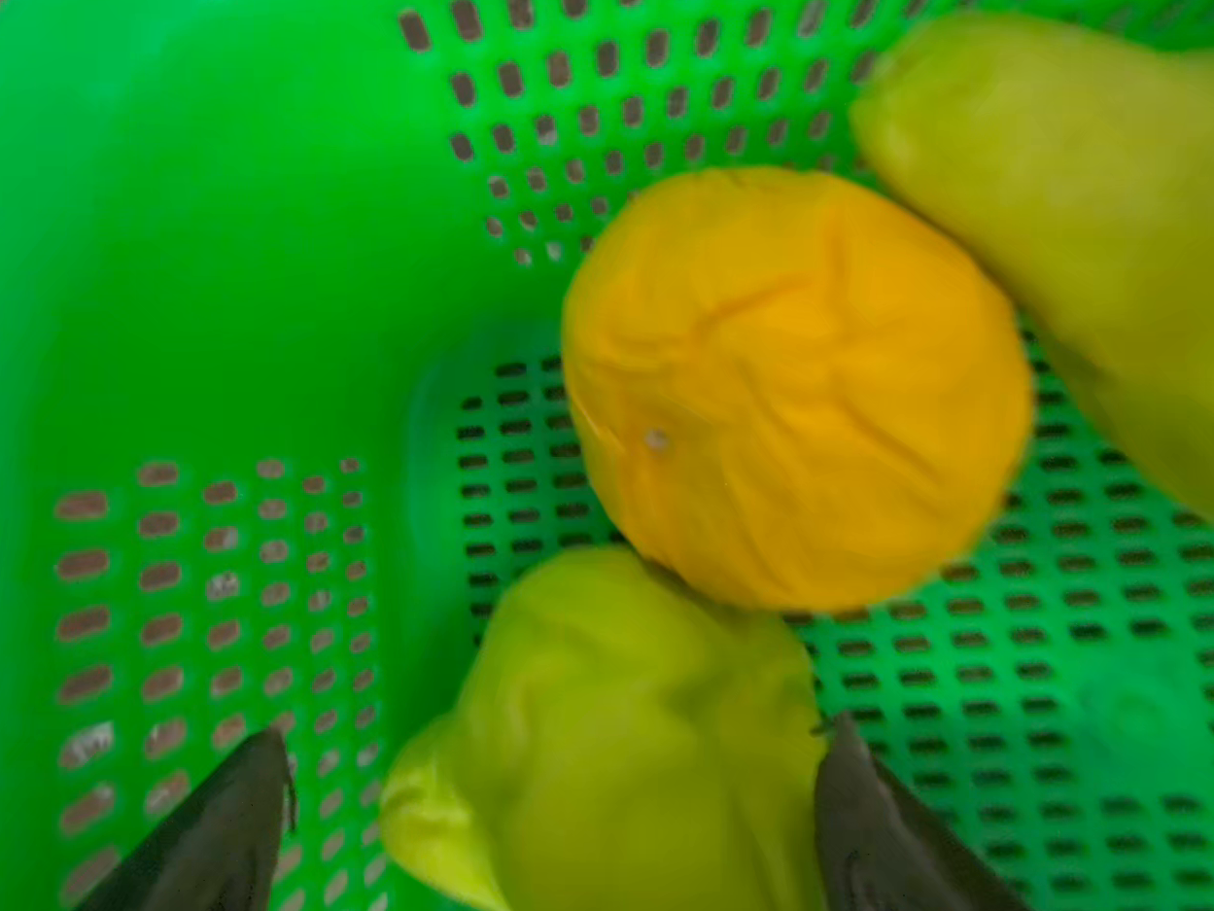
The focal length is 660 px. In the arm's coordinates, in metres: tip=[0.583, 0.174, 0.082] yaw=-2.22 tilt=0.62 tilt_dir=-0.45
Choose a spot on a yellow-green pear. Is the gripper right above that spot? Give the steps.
Yellow-green pear: pixel (625, 762)
Going straight down, the gripper lands at: (547, 764)
Error right in the image ≈ 0.012 m
Error up in the image ≈ 0.004 m
Image right, in the arm's axes = (cos(yaw), sin(yaw)) = (cos(-2.22), sin(-2.22)) = (-0.605, -0.797)
Image up, in the arm's axes = (-sin(yaw), cos(yaw)) = (0.797, -0.605)
Move = error right × image right + error up × image up = 0.012 × (-0.605, -0.797) + 0.004 × (0.797, -0.605) = (-0.004, -0.012) m
Goal = tip + move = (0.583, 0.174) + (-0.004, -0.012) = (0.579, 0.162) m
Distance to move = √((-0.004)² + (-0.012)²) = 0.013 m
Lined up (within 0.02 m)? 0.013 < 0.02, so yes
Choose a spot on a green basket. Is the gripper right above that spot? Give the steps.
Green basket: pixel (117, 227)
Going straight down, the gripper lands at: (547, 764)
Error right in the image ≈ -0.055 m
Error up in the image ≈ 0.069 m
Image right, in the arm's axes = (cos(yaw), sin(yaw)) = (cos(-2.22), sin(-2.22)) = (-0.605, -0.797)
Image up, in the arm's axes = (-sin(yaw), cos(yaw)) = (0.797, -0.605)
Move = error right × image right + error up × image up = -0.055 × (-0.605, -0.797) + 0.069 × (0.797, -0.605) = (0.088, 0.002) m
Goal = tip + move = (0.583, 0.174) + (0.088, 0.002) = (0.671, 0.176) m
Distance to move = √(0.088² + 0.002²) = 0.088 m
Lined up (within 0.02 m)? 0.088 ≥ 0.02, so no
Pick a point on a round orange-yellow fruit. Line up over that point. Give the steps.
Round orange-yellow fruit: pixel (793, 390)
Going straight down, the gripper lands at: (547, 764)
Error right in the image ≈ 0.035 m
Error up in the image ≈ 0.049 m
Image right, in the arm's axes = (cos(yaw), sin(yaw)) = (cos(-2.22), sin(-2.22)) = (-0.605, -0.797)
Image up, in the arm's axes = (-sin(yaw), cos(yaw)) = (0.797, -0.605)
Move = error right × image right + error up × image up = 0.035 × (-0.605, -0.797) + 0.049 × (0.797, -0.605) = (0.018, -0.058) m
Goal = tip + move = (0.583, 0.174) + (0.018, -0.058) = (0.601, 0.116) m
Distance to move = √(0.018² + (-0.058)²) = 0.061 m
Already lined up (within 0.02 m)? 0.061 ≥ 0.02, so no
